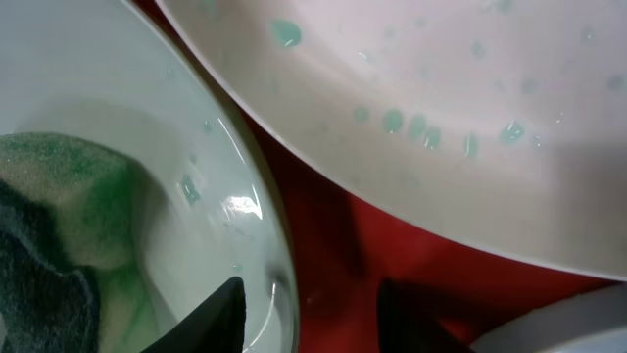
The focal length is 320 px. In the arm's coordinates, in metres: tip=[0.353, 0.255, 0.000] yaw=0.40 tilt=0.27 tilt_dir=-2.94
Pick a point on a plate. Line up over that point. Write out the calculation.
Plate: at (447, 102)
Going straight down, the gripper lands at: (315, 278)
Gap right in the image ~ 0.030 m
Gap up in the image ~ 0.057 m
Image right, in the arm's axes = (cos(yaw), sin(yaw)) = (cos(0.40), sin(0.40)) = (0.921, 0.389)
Image up, in the arm's axes = (-sin(yaw), cos(yaw)) = (-0.389, 0.921)
Move = gap right * image right + gap up * image up = 0.030 * (0.921, 0.389) + 0.057 * (-0.389, 0.921) = (0.005, 0.064) m
New position = tip + move = (0.353, 0.255) + (0.005, 0.064) = (0.358, 0.319) m
Distance to move = sqrt(0.005**2 + 0.064**2) = 0.064 m
Already lined up (within 0.02 m)? 0.064 >= 0.02, so no
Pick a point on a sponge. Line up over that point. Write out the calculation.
Sponge: at (76, 308)
Going straight down, the gripper lands at: (315, 278)
Gap right in the image ~ -0.072 m
Gap up in the image ~ -0.010 m
Image right, in the arm's axes = (cos(yaw), sin(yaw)) = (cos(0.40), sin(0.40)) = (0.921, 0.389)
Image up, in the arm's axes = (-sin(yaw), cos(yaw)) = (-0.389, 0.921)
Move = gap right * image right + gap up * image up = -0.072 * (0.921, 0.389) + (-0.010) * (-0.389, 0.921) = (-0.062, -0.037) m
New position = tip + move = (0.353, 0.255) + (-0.062, -0.037) = (0.291, 0.218) m
Distance to move = sqrt((-0.062)**2 + (-0.037)**2) = 0.072 m
Already lined up (within 0.02 m)? 0.072 >= 0.02, so no
